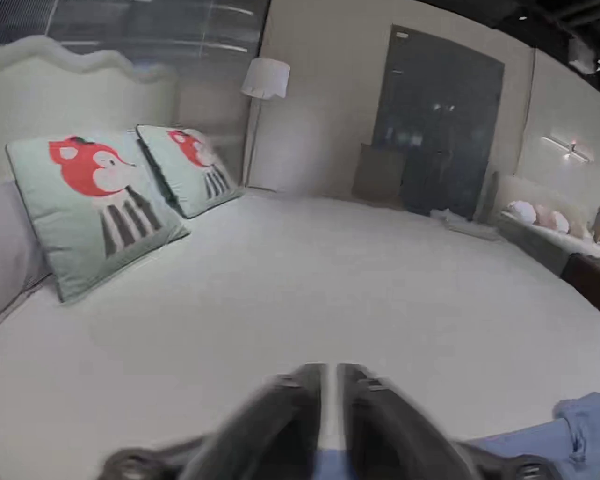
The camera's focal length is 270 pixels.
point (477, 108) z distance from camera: 2.36 m
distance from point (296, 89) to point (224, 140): 1.00 m
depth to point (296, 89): 2.62 m
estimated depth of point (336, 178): 2.90 m
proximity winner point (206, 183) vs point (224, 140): point (206, 183)
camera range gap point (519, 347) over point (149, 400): 0.12 m
